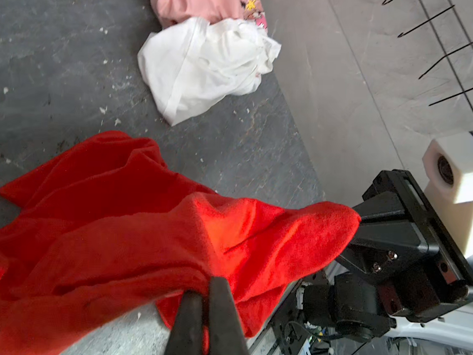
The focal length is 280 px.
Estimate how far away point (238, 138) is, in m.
0.569
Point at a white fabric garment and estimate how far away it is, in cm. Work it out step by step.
Position in the image: (200, 62)
Endpoints: (193, 17), (225, 95)
Apparent size = √((225 − 193)² + (95 − 17)²) = 84 px
Actual size ≈ 13.4 cm
Depth = focal length × actual size ÷ apparent size = 280 × 13.4 ÷ 84 = 44.7 cm
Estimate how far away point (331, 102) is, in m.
0.741
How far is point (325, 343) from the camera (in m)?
0.533
